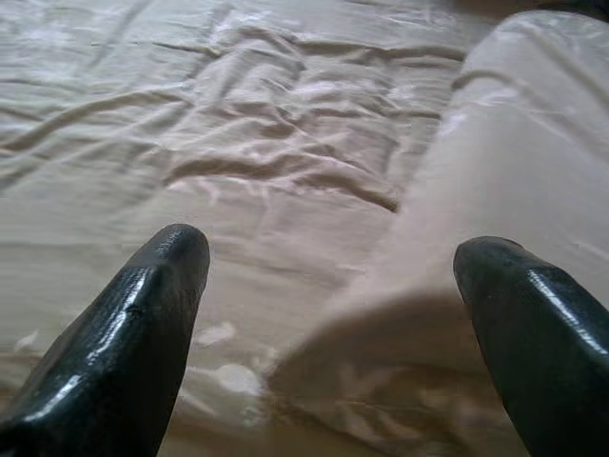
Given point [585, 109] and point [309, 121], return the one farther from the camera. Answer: point [309, 121]
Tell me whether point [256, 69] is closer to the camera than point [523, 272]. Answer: no
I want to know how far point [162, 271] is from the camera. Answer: 7.3 cm
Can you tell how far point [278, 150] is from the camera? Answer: 46.9 cm
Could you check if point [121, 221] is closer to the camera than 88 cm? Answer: yes
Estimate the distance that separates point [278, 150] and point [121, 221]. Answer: 19.4 cm
